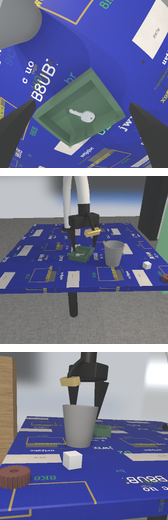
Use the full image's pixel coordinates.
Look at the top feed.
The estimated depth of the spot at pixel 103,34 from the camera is 13.6 cm.
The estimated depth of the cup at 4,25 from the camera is 5.1 cm.
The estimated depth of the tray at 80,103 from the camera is 17.1 cm.
